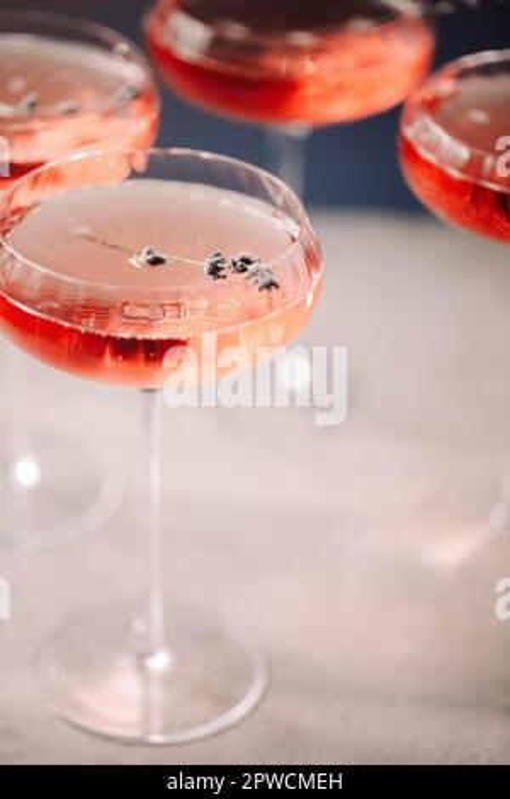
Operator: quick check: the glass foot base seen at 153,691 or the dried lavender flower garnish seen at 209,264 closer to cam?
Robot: The dried lavender flower garnish
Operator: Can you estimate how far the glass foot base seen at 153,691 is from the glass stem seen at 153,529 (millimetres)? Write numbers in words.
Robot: Fifty-five millimetres
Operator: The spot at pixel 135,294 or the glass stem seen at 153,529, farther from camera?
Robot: The glass stem seen at 153,529
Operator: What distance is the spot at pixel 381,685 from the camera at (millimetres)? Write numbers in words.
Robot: Six hundred ninety-six millimetres
